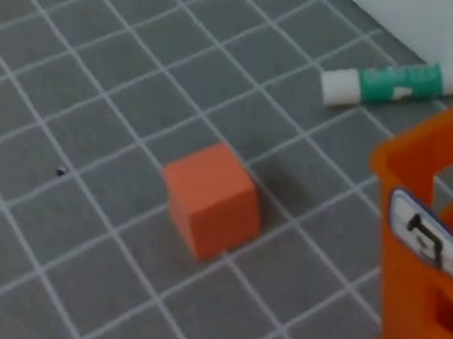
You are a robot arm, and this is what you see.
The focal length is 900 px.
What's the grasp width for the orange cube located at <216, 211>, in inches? approx. 1.8 inches
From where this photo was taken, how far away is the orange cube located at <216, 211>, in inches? approx. 17.4 inches
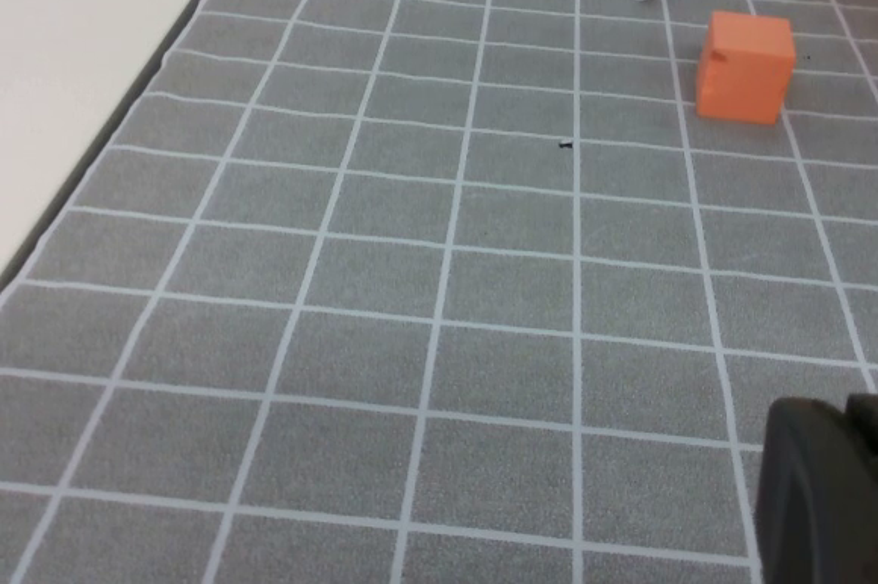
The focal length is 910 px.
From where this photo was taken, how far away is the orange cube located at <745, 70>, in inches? approx. 16.1 inches
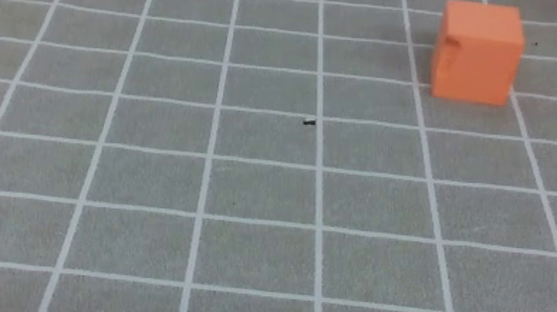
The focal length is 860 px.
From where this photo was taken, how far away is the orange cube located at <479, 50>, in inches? approx. 16.1 inches
